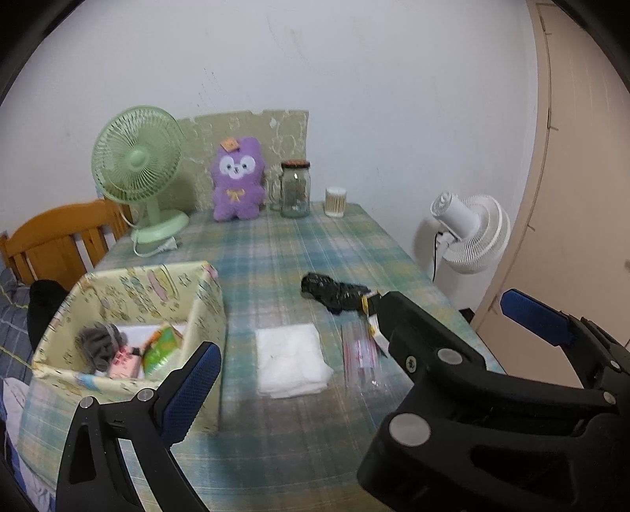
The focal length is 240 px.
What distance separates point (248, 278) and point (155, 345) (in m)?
0.204

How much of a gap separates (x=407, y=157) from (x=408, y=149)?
2.9 centimetres

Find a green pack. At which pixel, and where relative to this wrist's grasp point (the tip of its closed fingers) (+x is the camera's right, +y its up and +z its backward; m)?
(162, 347), offset (-0.156, -0.037, -0.069)

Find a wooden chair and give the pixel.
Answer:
[59,240]

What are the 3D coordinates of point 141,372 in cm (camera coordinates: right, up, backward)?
(-20.5, -11.3, -21.1)

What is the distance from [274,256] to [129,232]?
464 millimetres

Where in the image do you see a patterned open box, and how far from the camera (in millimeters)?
(138, 288), 233 millimeters

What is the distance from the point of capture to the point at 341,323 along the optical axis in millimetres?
318

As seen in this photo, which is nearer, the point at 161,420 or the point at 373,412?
the point at 161,420

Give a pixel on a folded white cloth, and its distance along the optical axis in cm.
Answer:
(289, 360), 23.4 cm

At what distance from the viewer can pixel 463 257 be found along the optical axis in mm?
662

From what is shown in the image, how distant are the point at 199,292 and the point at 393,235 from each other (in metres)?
0.768

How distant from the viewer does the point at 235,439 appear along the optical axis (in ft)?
0.594

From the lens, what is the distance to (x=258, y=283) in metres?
0.379

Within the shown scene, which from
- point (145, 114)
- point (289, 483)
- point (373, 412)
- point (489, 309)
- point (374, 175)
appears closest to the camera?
point (289, 483)

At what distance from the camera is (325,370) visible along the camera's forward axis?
226mm

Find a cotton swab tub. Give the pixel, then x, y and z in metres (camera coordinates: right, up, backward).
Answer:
(336, 201), at (0.047, 0.190, -0.601)

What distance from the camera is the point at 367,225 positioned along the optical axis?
58.8 cm

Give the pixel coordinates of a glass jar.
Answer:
(295,191)

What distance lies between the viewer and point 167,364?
0.613 ft

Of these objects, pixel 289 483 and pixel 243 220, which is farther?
pixel 243 220

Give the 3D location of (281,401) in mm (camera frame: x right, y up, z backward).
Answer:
(-36, -128, -221)

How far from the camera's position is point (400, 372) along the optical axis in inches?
9.98
